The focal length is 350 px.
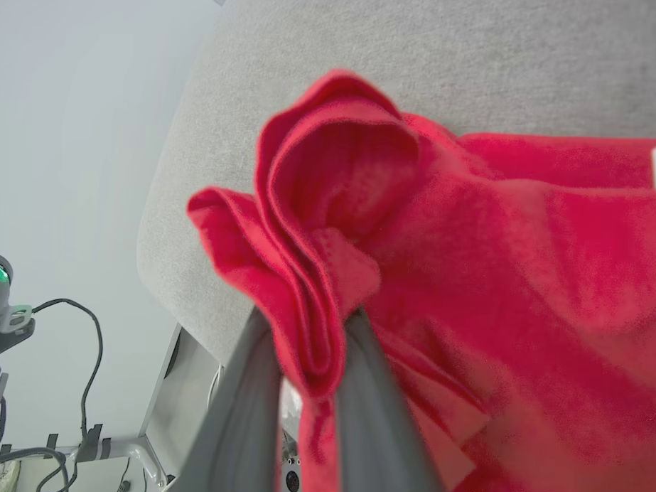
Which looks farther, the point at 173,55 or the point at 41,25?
the point at 173,55

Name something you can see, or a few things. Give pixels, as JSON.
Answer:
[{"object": "garment", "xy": [490, 274]}]

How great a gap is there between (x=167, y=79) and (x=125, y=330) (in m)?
0.682

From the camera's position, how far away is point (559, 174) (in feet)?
0.423

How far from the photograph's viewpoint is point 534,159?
0.443 ft

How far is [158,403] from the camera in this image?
1.030m

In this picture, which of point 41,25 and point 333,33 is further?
point 41,25

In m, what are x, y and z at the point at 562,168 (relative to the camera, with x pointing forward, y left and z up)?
(0.129, -0.084, 0.028)

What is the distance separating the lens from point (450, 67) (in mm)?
181

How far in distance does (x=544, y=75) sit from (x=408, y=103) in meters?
0.066

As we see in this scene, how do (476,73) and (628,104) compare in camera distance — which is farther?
(476,73)

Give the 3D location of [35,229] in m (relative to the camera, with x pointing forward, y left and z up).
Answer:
(0.715, 0.653, 0.037)

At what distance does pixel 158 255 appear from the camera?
0.419 metres

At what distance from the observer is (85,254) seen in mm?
794

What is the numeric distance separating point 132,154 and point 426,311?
848 millimetres

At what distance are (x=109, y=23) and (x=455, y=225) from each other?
3.229ft

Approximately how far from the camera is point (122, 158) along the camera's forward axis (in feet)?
2.512

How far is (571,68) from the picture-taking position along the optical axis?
0.141 m
